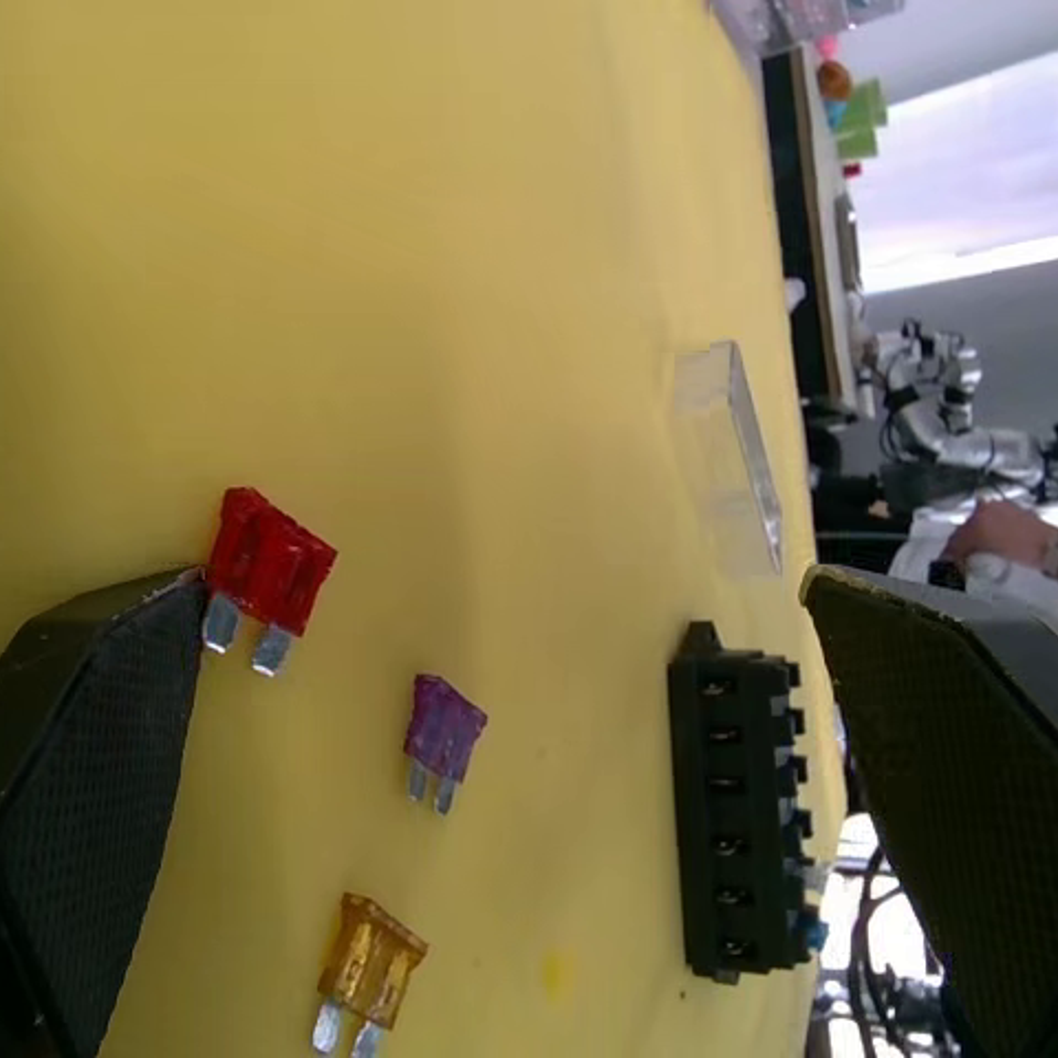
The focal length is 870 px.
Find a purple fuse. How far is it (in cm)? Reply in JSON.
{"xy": [441, 728], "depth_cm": 13.5}
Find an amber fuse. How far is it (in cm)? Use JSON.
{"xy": [373, 964], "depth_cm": 11.4}
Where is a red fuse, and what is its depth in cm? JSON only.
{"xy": [267, 565], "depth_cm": 10.3}
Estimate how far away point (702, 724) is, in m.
0.252
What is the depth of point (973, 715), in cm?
7.0
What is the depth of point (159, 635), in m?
0.081
